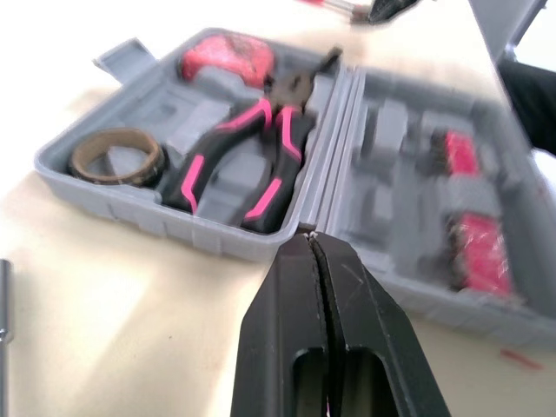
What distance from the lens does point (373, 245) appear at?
0.522 feet

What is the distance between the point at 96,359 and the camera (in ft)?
0.376

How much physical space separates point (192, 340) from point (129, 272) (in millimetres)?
39

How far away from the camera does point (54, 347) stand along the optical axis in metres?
0.115

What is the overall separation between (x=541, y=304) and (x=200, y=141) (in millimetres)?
179

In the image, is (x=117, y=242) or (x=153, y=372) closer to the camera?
(x=153, y=372)

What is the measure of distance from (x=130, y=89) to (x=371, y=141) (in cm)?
14.5

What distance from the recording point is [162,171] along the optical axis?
0.164 m

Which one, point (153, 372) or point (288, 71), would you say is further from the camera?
point (288, 71)

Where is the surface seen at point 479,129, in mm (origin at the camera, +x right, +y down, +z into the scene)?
(146, -60, 247)

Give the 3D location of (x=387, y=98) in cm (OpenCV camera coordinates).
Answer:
(8.1, -8.6, 25.8)

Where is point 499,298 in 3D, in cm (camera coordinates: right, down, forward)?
(8.7, 3.5, 13.4)

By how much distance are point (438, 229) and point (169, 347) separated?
5.34 inches

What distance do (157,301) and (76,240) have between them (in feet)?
0.151

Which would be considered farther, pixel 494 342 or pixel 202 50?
pixel 202 50

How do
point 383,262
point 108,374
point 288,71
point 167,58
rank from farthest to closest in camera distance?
point 288,71 → point 167,58 → point 383,262 → point 108,374

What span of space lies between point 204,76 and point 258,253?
145 millimetres

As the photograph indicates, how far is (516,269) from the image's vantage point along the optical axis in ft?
0.538

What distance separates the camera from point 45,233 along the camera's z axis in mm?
143

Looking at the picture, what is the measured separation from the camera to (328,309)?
0.208 feet

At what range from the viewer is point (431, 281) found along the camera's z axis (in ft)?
0.494

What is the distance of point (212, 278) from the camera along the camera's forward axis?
0.465 ft

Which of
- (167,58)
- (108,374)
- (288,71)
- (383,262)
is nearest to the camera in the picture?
(108,374)
